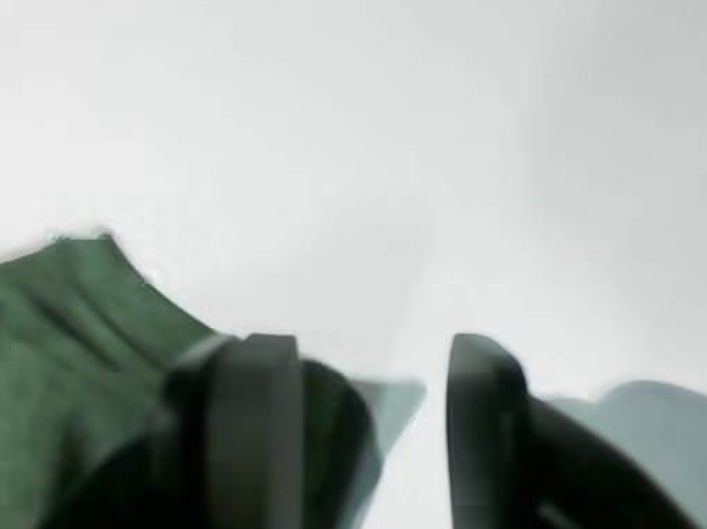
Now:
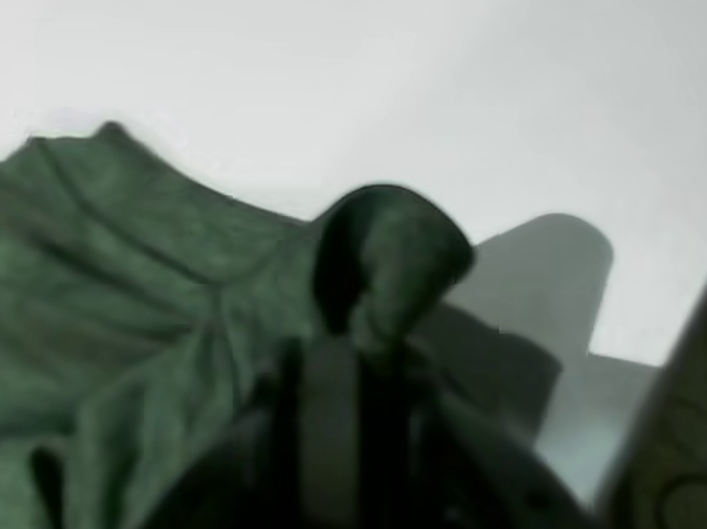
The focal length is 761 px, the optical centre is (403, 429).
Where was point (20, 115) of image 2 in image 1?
[262, 315]
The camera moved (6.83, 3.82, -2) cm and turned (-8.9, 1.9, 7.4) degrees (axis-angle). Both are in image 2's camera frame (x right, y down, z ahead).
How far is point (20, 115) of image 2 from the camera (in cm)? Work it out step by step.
In image 1: (262, 315)
Lens distortion: small
Without the rotation = (262, 315) rotated by (8.9, -1.9, -7.4) degrees = (208, 211)
Disparity in x = 208 - 20 = 188 px
Pixels from centre = 208 - 403 = -195 px
Depth = (focal length * move right - pixels from centre * move ahead) / disparity = (761 * 6.83 - (-195) * (-2)) / 188 = (5197.63 - 390) / 188 = 4807.63 / 188 = 25.6 cm
